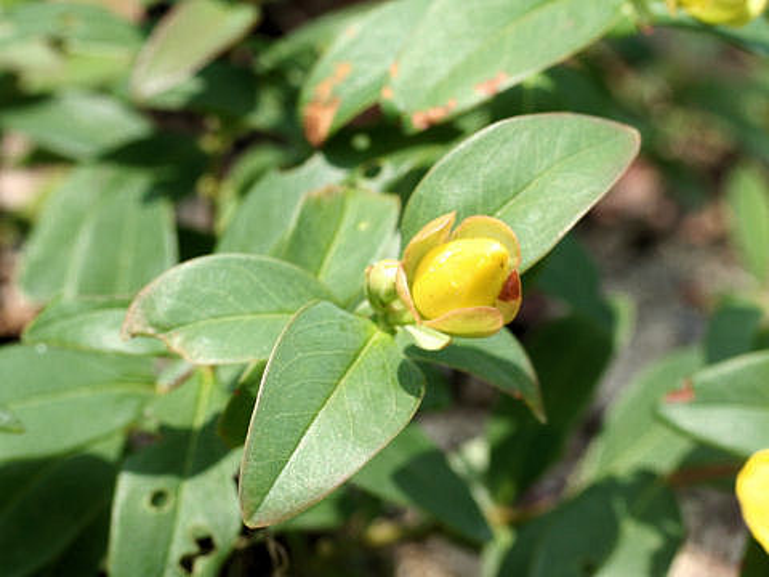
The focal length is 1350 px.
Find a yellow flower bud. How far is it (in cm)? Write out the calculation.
Location: (460, 276)
Endpoints: (414, 297), (508, 254)
Span in pixels = sqrt((508 - 414)**2 + (297 - 254)**2) = 103 px
Actual span ~ 1.9 cm
Depth = focal length * actual span / span in pixels = 1350 * 1.9 / 103 = 24.9 cm
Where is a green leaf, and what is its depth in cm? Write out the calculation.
Location: (526, 177)
Endpoints: (406, 209), (638, 145)
Span in pixels = sqrt((638 - 406)**2 + (209 - 145)**2) = 241 px
Actual span ~ 4.8 cm
Depth = focal length * actual span / span in pixels = 1350 * 4.8 / 241 = 26.9 cm
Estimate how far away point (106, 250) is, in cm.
36.4
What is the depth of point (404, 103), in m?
0.304
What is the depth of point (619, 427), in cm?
39.8
